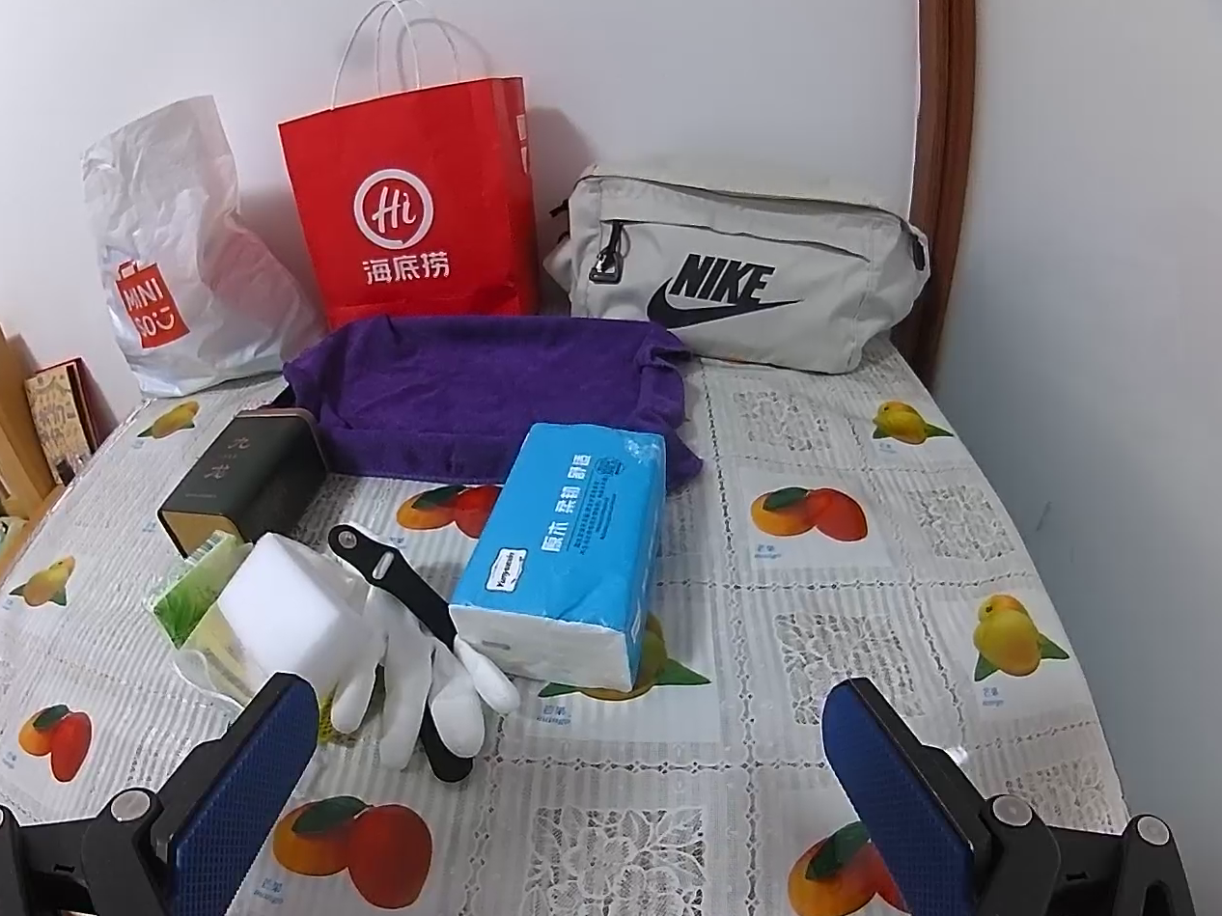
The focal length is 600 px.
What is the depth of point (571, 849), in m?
0.235
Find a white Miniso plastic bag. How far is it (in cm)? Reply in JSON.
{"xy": [202, 303], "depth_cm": 49.6}
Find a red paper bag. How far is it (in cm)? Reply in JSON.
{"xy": [411, 189], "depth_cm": 50.0}
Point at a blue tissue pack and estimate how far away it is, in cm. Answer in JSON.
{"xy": [550, 595], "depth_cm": 27.8}
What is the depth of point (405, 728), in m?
0.276
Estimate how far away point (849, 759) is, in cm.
9.2
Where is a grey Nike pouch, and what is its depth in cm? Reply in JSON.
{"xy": [760, 268], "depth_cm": 49.5}
